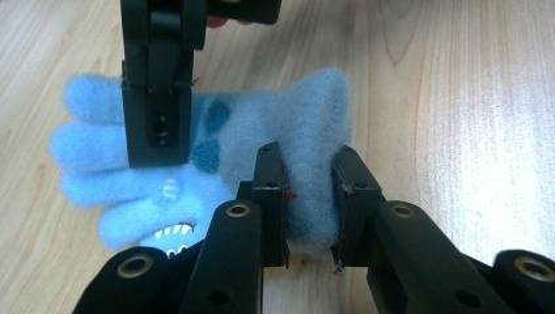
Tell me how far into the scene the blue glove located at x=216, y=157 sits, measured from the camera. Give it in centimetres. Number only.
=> 10.0
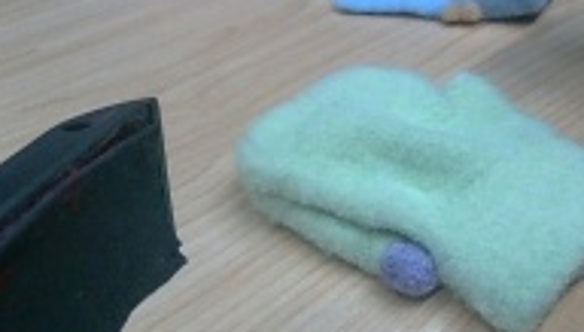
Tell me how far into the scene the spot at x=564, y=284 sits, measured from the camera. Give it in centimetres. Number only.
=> 15.1
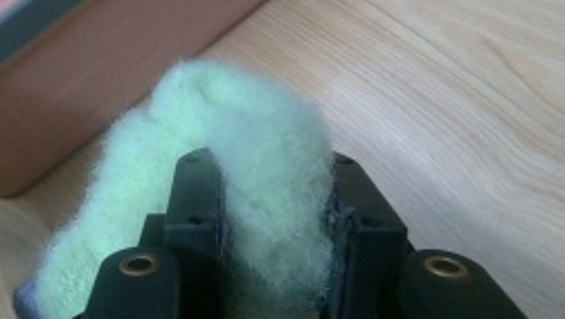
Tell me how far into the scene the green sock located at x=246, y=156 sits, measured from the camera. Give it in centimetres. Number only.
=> 9.5
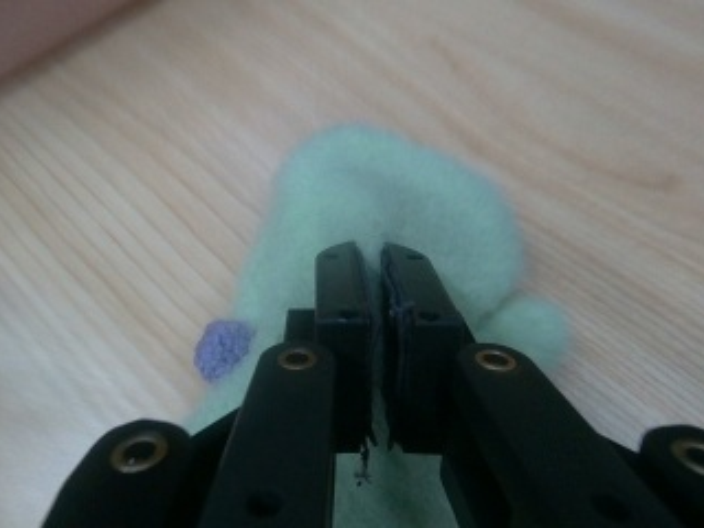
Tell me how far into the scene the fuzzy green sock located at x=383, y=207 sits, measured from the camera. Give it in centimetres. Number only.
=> 10.2
